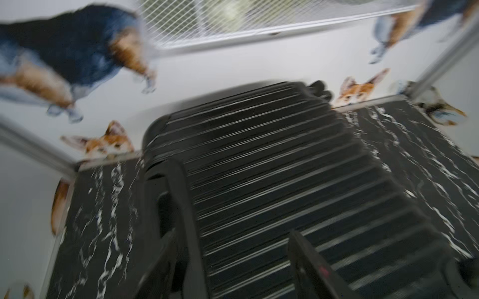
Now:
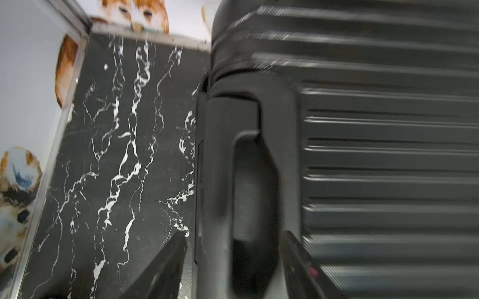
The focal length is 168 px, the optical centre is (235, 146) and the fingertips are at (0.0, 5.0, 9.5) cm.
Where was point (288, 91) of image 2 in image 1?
[177, 165]
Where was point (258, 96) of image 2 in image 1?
[164, 173]
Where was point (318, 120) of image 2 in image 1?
[193, 173]
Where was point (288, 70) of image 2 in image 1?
[175, 156]
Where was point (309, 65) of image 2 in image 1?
[182, 151]
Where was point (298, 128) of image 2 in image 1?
[185, 180]
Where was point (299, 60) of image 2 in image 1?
[178, 151]
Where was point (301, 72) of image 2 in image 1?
[180, 155]
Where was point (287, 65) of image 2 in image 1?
[173, 155]
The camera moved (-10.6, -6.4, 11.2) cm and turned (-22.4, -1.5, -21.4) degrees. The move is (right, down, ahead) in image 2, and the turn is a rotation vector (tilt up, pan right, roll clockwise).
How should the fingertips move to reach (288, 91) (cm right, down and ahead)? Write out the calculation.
Match in image 1: (177, 165)
Lens distortion: small
With the camera's turn undone = (177, 165) rotated by (22.4, 1.5, 21.4) degrees = (188, 76)
Parallax in x = 188 − 288 = -100 px
Pixels from centre = 188 − 235 = -47 px
Depth = (focal length × move right − pixels from centre × move ahead) / parallax = (168 × (-10.6) − (-47) × 11.2) / (-100) = (-1780.8 − (-526.4)) / (-100) = -1254.4 / (-100) = 12.5 cm
Right of the camera ≈ 4.0 cm
Down from the camera ≈ -3.8 cm
Offset = (right, down, depth) − fingertips = (4.0, -3.8, 12.5) − (0.0, 5.0, 9.5) = (4.0, -8.8, 3.0) cm
If I closed now, would that point be between the fingertips? no
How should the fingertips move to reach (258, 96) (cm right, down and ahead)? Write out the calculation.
Match in image 1: (164, 173)
Lens distortion: small
With the camera's turn undone = (164, 173) rotated by (22.4, 1.5, 21.4) degrees = (173, 80)
Parallax in x = 173 − 258 = -85 px
Pixels from centre = 173 − 235 = -62 px
Depth = (focal length × move right − pixels from centre × move ahead) / parallax = (168 × (-10.6) − (-62) × 11.2) / (-85) = (-1780.8 − (-694.4)) / (-85) = -1086.4 / (-85) = 12.8 cm
Right of the camera ≈ 1.8 cm
Down from the camera ≈ -3.6 cm
Offset = (right, down, depth) − fingertips = (1.8, -3.6, 12.8) − (0.0, 5.0, 9.5) = (1.8, -8.6, 3.3) cm
If I closed now, would that point be between the fingertips? no
